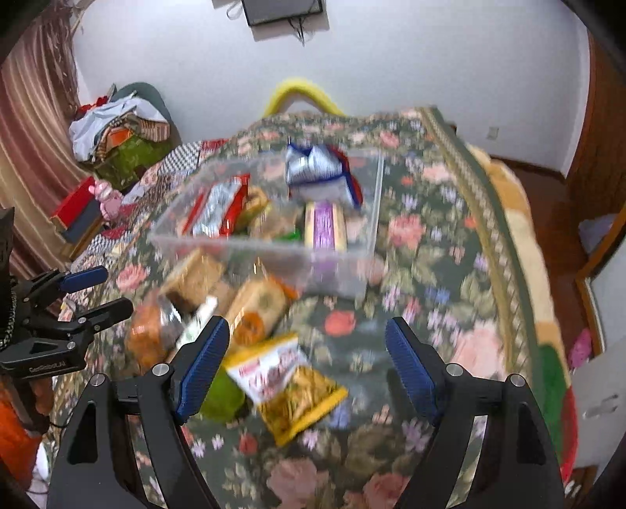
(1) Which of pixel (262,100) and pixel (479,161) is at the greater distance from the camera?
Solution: Pixel (262,100).
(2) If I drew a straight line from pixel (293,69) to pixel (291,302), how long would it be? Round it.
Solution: 54 in.
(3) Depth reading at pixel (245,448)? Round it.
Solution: 6 in.
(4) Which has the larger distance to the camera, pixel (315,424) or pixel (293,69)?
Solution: Pixel (293,69).
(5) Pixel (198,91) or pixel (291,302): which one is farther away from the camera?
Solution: Pixel (198,91).
